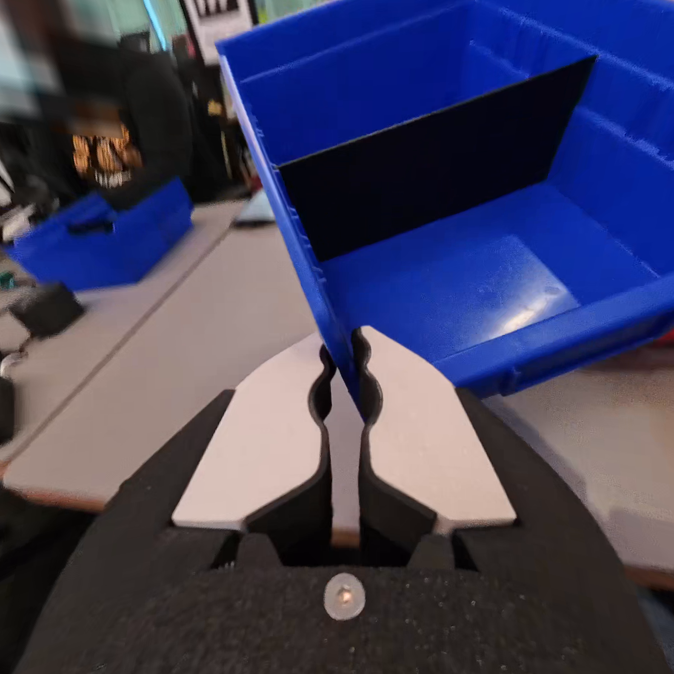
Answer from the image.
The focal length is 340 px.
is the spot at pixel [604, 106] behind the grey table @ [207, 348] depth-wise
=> no
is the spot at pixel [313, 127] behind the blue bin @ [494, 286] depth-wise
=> yes
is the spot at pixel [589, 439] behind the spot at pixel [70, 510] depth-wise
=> no
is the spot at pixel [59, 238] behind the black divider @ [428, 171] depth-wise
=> yes
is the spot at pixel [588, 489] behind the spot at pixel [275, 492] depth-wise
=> yes
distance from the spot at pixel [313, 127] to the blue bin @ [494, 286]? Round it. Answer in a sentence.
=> The spot at pixel [313, 127] and the blue bin @ [494, 286] sit about 21 cm from each other.
